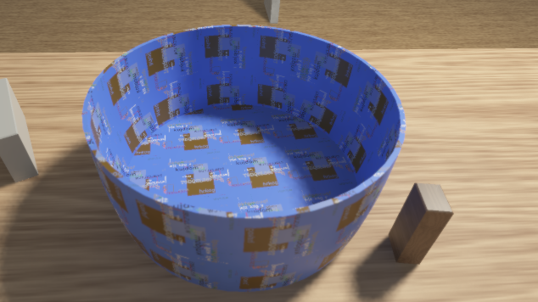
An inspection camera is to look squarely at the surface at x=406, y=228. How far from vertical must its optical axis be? around 90°
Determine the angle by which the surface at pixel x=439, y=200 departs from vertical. around 90°
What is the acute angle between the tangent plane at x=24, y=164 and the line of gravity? around 0°
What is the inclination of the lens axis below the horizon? around 44°
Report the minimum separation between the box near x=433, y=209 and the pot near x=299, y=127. around 1.6 centimetres
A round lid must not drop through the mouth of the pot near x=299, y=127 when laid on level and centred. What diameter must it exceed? around 20.1 centimetres
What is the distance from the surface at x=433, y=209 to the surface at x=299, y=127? around 15.3 centimetres
